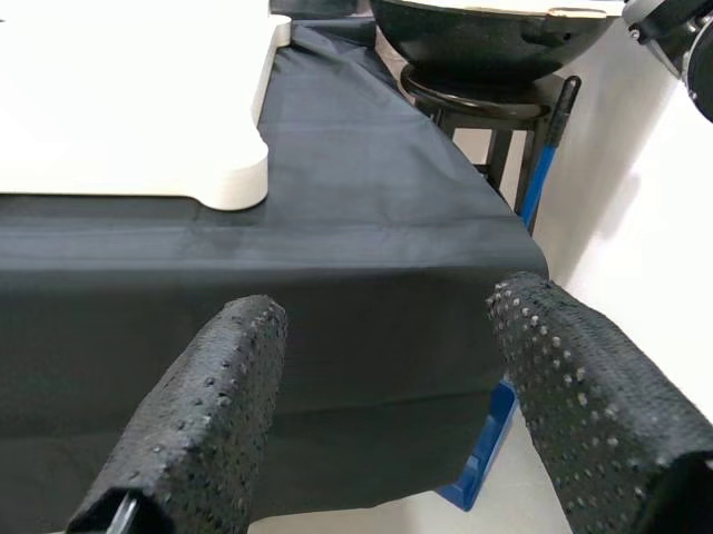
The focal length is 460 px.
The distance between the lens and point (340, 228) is 33 centimetres.
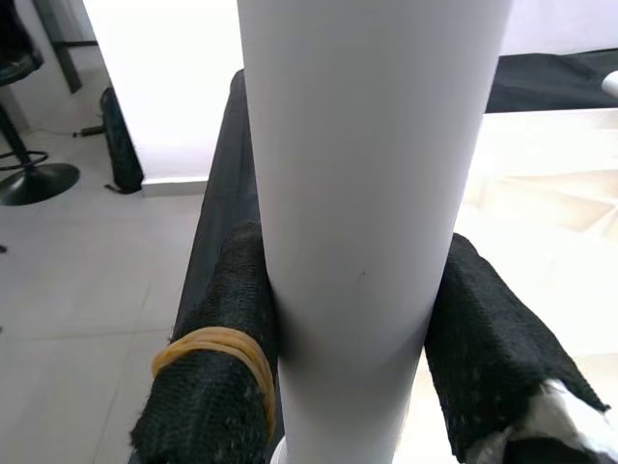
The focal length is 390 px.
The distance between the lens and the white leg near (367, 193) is 5 centimetres.
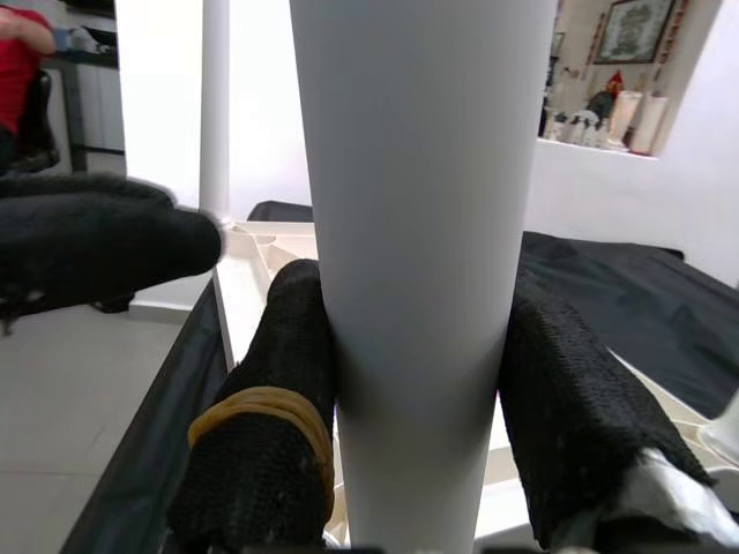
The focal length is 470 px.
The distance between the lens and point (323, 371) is 7 centimetres.
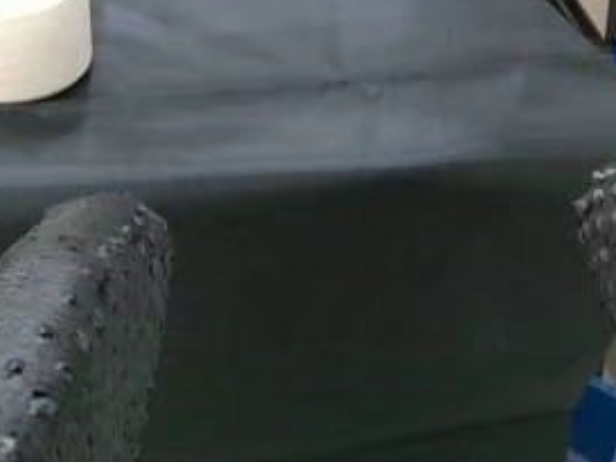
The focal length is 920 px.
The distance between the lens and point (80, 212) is 9 centimetres.
